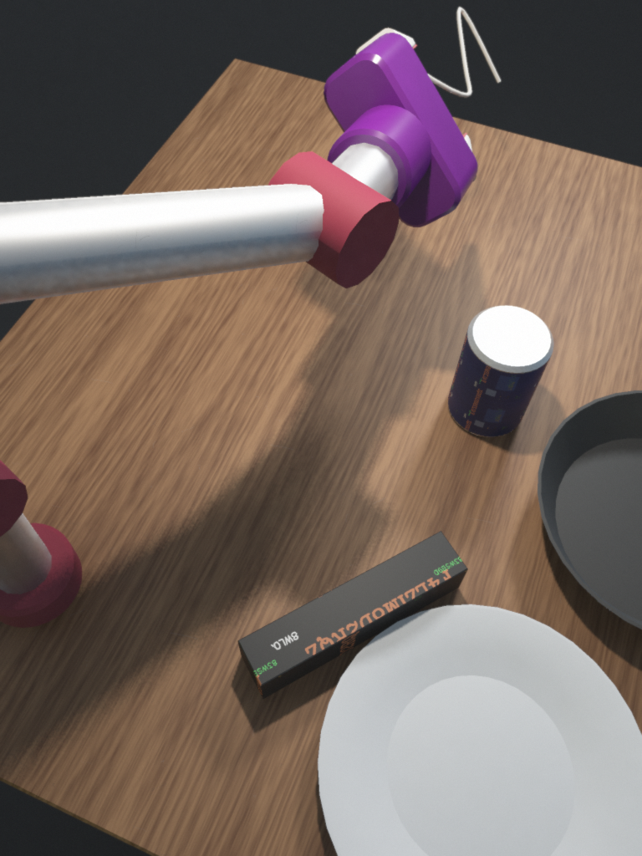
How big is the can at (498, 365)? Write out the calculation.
Physical size ≈ 12.4 cm
Endpoints: (469, 430), (524, 309)
Apparent size = √((524 - 469)² + (430 - 309)²) = 133 px
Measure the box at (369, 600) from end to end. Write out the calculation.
Physical size ≈ 18.7 cm
Endpoints: (249, 670), (455, 552)
Apparent size = √((455 - 249)² + (670 - 552)²) = 237 px
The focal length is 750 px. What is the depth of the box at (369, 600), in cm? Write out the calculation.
Distance = focal length × physical size / apparent size = 750 × 18.7 / 237 = 59.2 cm
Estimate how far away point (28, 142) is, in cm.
210.3
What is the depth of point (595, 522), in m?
0.667
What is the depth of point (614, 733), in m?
0.560
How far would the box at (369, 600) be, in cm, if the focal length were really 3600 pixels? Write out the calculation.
Distance = focal length × physical size / apparent size = 3600 × 18.7 / 237 = 284.1 cm
